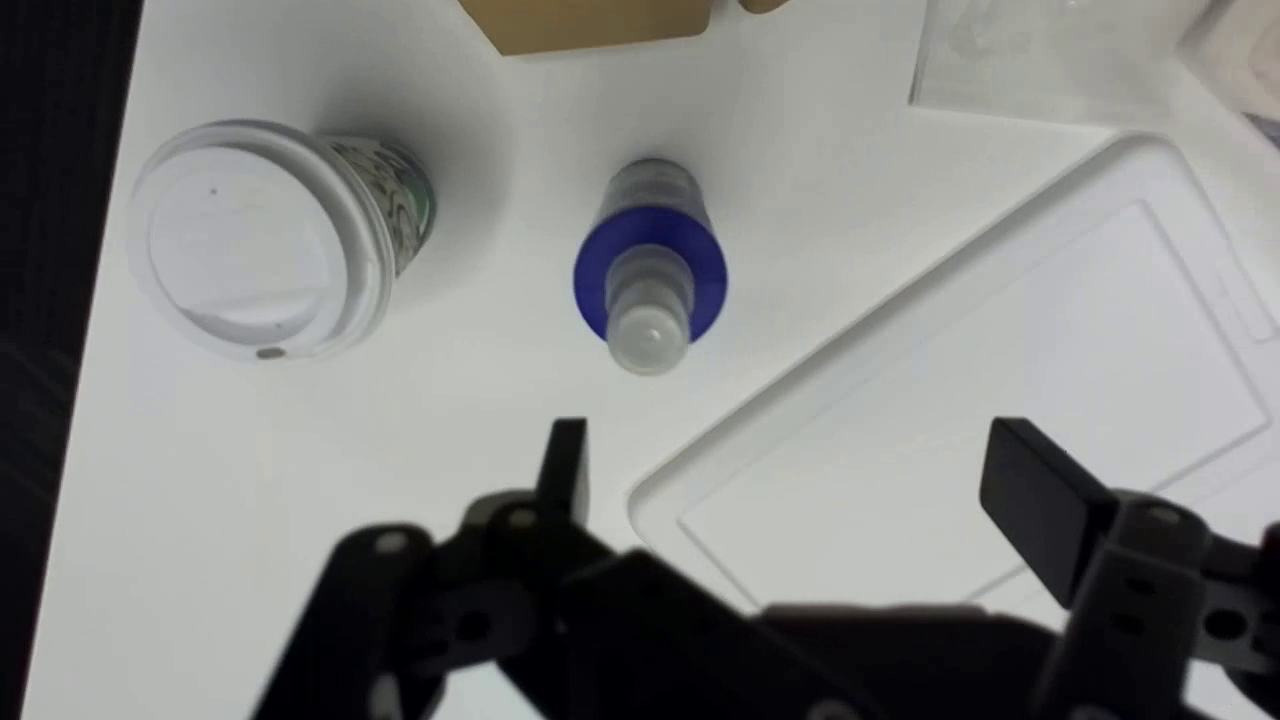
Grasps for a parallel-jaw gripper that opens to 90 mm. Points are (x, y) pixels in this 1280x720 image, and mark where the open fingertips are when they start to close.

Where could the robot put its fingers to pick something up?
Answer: [[628, 177], [681, 410]]

